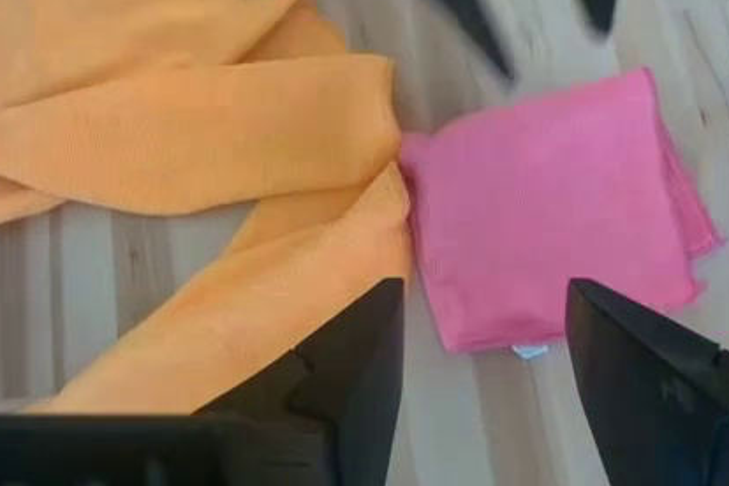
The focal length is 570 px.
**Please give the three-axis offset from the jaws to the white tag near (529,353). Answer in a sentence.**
To land the fingertips on the white tag near (529,353), translate the gripper 4.9 centimetres right, 15.4 centimetres down and 19.9 centimetres forward.

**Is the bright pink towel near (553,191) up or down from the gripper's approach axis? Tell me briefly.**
Go down.

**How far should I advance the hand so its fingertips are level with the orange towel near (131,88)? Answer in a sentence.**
Along the gripper's pointing direction, the orange towel near (131,88) lies ahead of the fingertips by 27.5 centimetres.

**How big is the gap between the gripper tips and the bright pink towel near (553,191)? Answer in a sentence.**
Distance from the claw tips to the bright pink towel near (553,191) is estimated at 26.3 centimetres.

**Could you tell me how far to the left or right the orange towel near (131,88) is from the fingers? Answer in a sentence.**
The off-center distance of the orange towel near (131,88) from the gripper centerline is 20.6 centimetres left.

